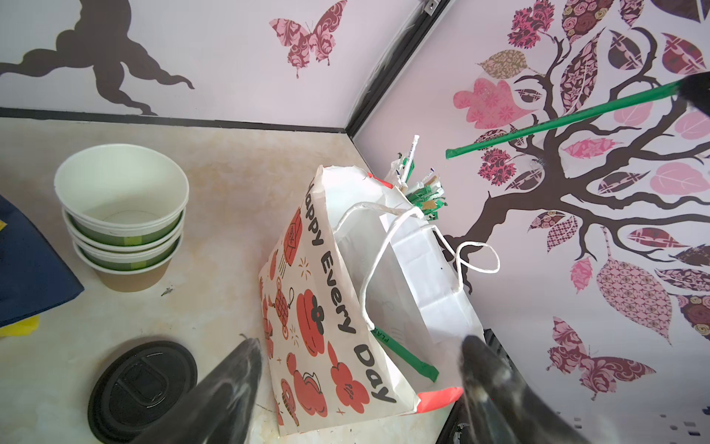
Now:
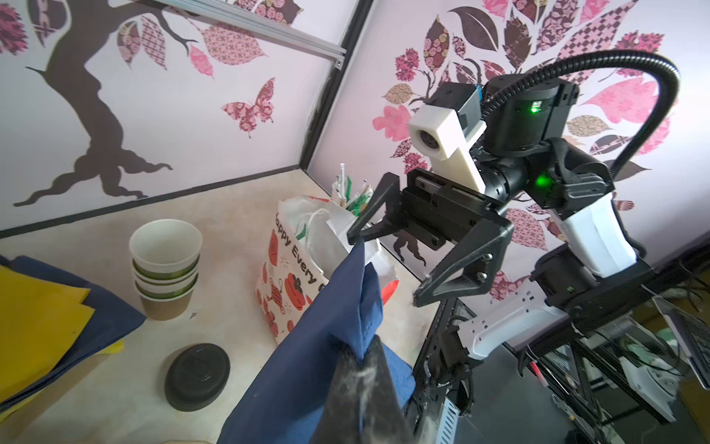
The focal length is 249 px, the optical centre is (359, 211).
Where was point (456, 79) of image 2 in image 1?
[606, 57]
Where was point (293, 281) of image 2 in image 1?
[311, 306]
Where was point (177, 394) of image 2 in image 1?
[99, 423]
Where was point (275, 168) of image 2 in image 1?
[316, 125]
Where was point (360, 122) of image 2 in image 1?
[438, 93]
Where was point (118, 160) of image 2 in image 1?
[122, 54]
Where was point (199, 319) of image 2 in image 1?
[173, 299]
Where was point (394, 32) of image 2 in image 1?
out of view
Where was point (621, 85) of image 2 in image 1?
out of view
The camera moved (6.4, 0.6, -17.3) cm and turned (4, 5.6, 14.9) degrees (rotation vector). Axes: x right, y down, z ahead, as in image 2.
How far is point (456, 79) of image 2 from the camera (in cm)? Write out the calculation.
Same point in image 1: (606, 57)
Lens distortion: small, but non-square pixels can throw off triangulation
Depth ≈ 70.5 cm
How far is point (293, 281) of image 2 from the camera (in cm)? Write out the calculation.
Same point in image 1: (311, 306)
Lens distortion: small
Corrected for the turn = (311, 306) rotated by (-4, -5.6, -14.9) degrees = (314, 341)
Disparity in y = 341 − 281 = 60 px
Pixels from centre = 341 − 211 = 130 px
Depth = (focal length × move down − pixels from centre × move ahead) / disparity = (249 × 0.6 − 130 × (-17.3)) / 60 = (149.4 − (-2249)) / 60 = 2398.4 / 60 = 40.0 cm
